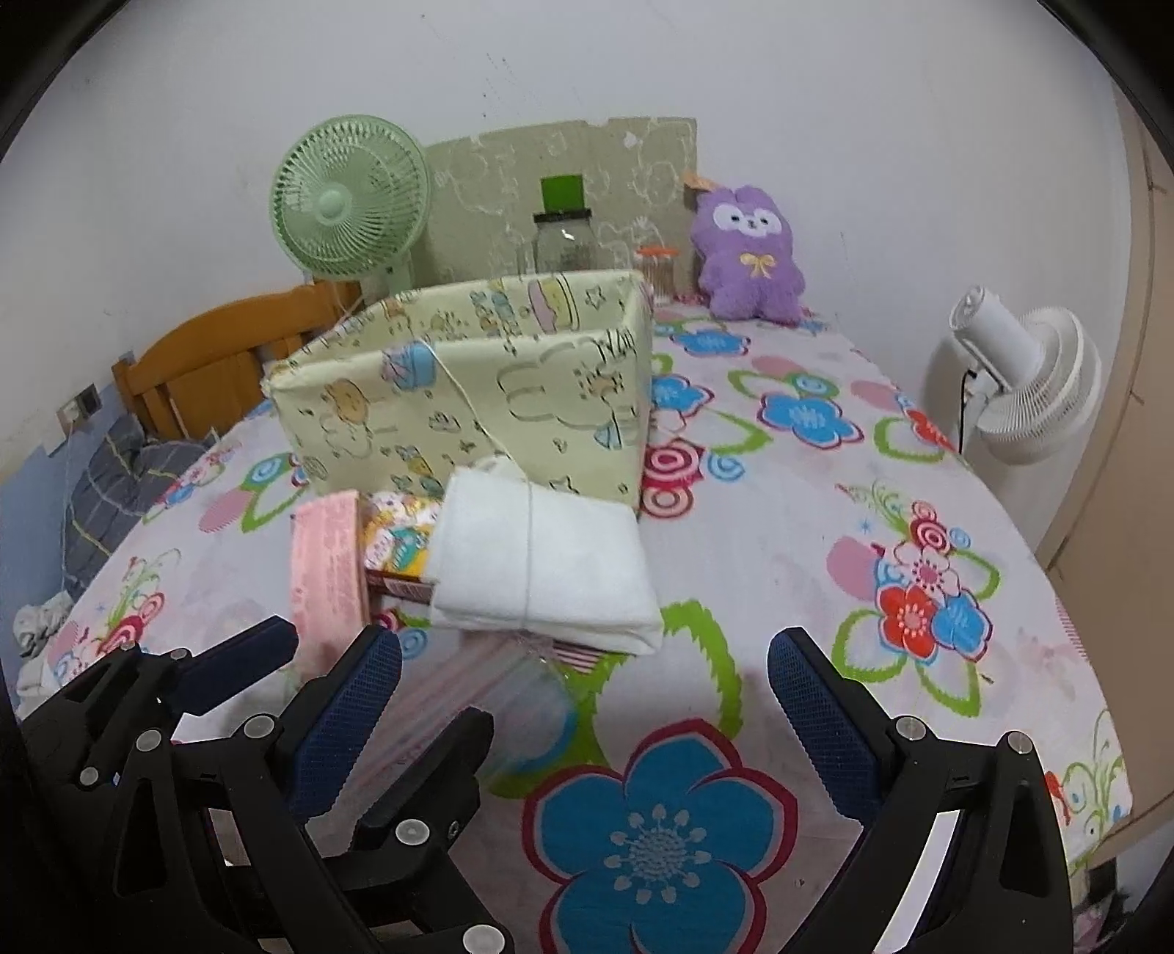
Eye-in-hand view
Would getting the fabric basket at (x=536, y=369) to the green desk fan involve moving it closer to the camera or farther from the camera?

farther

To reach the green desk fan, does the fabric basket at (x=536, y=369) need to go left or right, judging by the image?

left

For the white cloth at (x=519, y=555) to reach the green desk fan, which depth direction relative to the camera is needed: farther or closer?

farther

